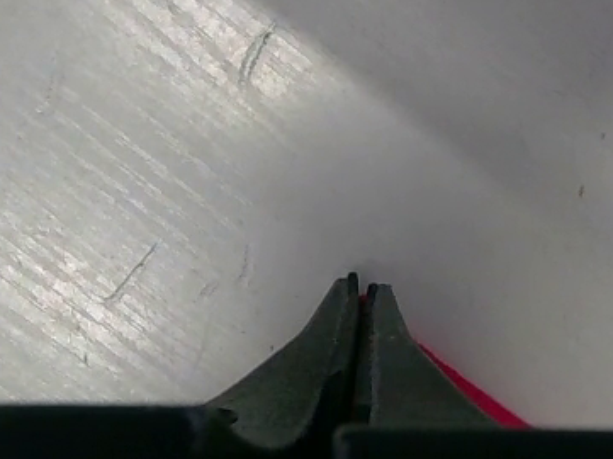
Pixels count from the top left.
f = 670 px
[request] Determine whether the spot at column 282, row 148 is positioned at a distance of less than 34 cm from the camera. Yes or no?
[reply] Yes.
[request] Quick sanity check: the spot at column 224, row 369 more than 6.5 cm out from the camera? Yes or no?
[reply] Yes.
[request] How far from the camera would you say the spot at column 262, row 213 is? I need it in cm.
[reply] Approx. 15.2 cm.
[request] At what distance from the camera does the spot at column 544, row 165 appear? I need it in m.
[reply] Approx. 0.151 m.
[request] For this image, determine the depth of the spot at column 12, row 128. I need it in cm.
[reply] Approx. 14.9 cm.
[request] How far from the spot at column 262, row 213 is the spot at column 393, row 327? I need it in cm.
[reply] Approx. 5.0 cm.
